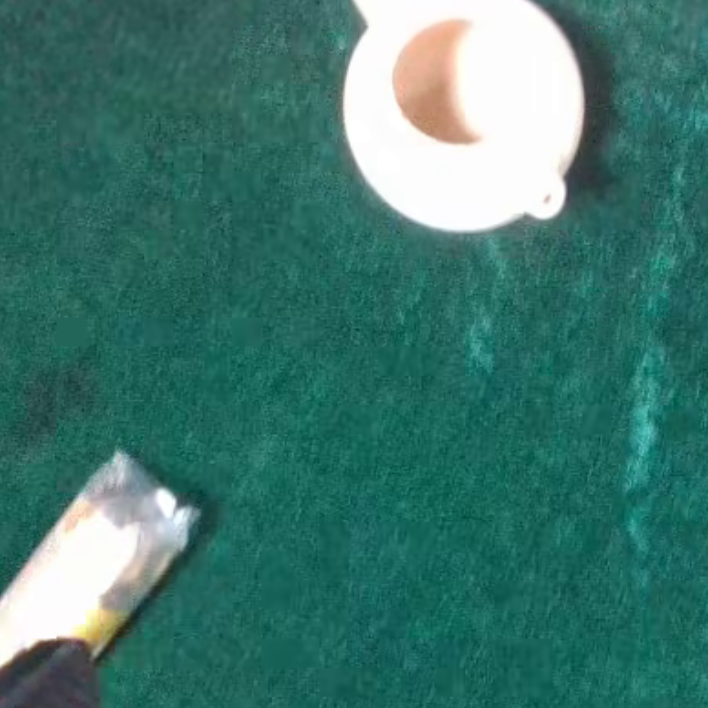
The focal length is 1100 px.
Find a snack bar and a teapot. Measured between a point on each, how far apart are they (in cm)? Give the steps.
Snack bar: pixel (62, 577), depth ~ 40.5 cm
Teapot: pixel (462, 106), depth ~ 40.2 cm
Gap in the image plane ~ 22.4 cm
Depth gap = 40.5 - 40.2 = 0.3 cm
Total distance = sqrt(gap in the image plane**2 + depth gap**2) = sqrt(22.4**2 + 0.3**2) = 22.4 cm
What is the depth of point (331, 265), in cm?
41.8
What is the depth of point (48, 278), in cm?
42.0
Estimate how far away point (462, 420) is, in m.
0.411
